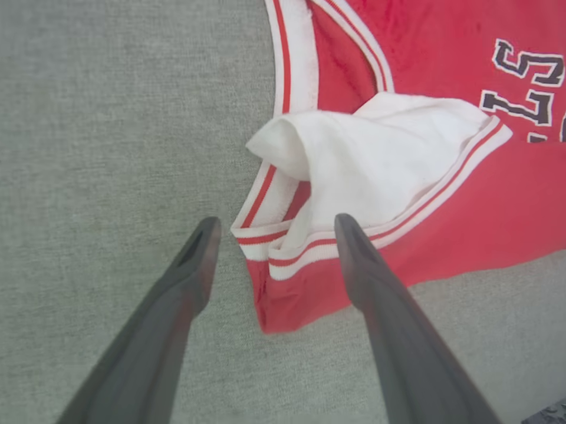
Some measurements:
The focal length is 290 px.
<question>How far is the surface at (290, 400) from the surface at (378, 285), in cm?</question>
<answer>12.4 centimetres.</answer>
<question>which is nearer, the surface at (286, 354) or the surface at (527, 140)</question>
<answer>The surface at (286, 354).</answer>
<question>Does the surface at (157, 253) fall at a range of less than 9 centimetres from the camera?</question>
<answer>No.</answer>
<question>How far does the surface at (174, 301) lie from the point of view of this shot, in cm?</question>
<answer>7.3 centimetres.</answer>
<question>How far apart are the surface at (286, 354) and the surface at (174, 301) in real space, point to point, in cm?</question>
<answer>10.6 centimetres.</answer>
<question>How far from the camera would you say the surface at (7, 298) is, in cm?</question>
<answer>12.9 centimetres.</answer>
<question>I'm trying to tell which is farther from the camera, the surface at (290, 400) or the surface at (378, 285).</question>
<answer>The surface at (290, 400).</answer>
